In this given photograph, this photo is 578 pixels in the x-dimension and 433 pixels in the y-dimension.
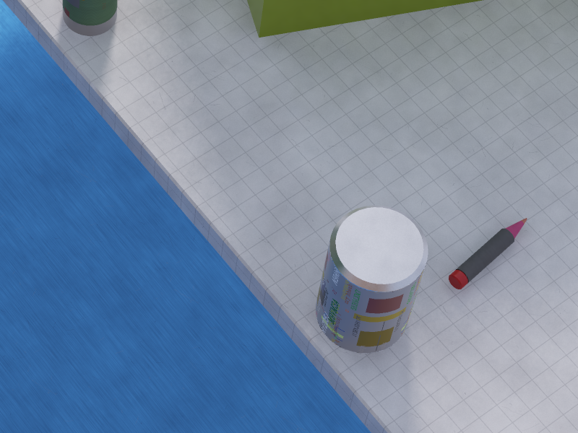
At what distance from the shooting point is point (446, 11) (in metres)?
1.75

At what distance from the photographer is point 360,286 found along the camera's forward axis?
1477 millimetres

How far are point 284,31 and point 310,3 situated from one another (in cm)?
3.9

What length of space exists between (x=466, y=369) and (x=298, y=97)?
0.28 metres

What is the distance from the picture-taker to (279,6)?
1682 mm

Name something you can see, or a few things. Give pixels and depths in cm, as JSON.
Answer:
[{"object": "can", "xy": [371, 278], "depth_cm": 147.7}]

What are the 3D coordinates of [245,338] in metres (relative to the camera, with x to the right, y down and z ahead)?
(-0.049, 0.137, 2.261)

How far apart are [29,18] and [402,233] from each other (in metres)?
0.41

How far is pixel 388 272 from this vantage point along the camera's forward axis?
4.860ft

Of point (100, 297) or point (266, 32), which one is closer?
point (266, 32)

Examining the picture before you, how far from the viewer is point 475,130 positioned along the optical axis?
1.69 metres

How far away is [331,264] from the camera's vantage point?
4.900ft

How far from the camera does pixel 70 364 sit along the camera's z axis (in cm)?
222.4

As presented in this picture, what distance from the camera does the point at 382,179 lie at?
1.65 metres

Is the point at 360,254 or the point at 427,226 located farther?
the point at 427,226

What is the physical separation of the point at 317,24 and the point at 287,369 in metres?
0.62

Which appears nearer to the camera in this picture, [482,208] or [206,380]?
[482,208]

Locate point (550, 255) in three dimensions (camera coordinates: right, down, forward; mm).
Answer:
(212, 31, 1630)
